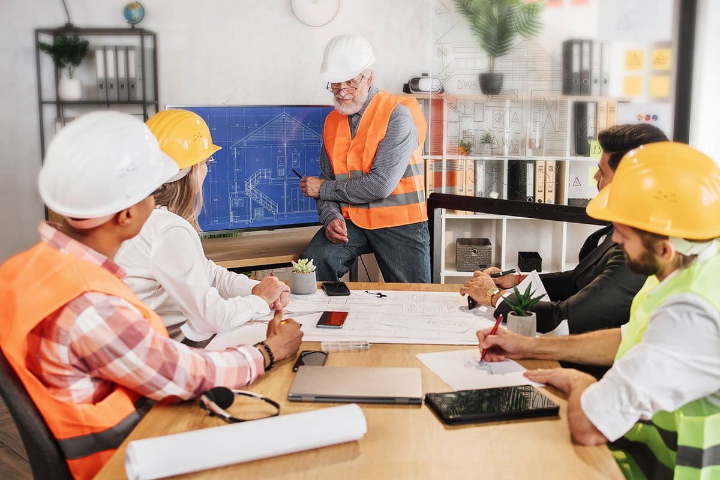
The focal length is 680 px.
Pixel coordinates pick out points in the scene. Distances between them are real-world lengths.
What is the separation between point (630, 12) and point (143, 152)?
240 cm

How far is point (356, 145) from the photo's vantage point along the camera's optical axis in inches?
135

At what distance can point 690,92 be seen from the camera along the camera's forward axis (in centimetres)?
335

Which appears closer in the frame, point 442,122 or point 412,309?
point 412,309

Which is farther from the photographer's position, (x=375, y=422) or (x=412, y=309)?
(x=412, y=309)

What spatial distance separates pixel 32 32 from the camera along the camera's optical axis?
14.6 ft

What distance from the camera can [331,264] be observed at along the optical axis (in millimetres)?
3447

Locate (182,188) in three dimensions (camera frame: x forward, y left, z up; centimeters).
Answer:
(219, 57, 17)

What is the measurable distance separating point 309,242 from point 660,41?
84.0 inches

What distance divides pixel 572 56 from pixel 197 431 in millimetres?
2515

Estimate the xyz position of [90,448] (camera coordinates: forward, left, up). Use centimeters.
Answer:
(124, 49, -38)

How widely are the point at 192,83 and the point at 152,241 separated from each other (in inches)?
109

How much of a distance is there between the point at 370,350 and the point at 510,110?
189 centimetres

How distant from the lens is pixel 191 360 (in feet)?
4.35

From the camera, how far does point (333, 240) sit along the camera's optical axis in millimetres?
3441

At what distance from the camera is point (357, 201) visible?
3.40m

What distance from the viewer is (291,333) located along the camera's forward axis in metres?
1.65

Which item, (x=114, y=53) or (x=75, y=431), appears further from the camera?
(x=114, y=53)

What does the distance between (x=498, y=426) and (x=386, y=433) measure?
21cm

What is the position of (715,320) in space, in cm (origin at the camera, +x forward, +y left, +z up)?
(118, -62, -14)

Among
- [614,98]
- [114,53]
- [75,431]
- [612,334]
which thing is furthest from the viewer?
[114,53]

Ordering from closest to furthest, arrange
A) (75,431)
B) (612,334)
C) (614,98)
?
(75,431) → (612,334) → (614,98)

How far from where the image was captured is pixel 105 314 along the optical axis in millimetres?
1196
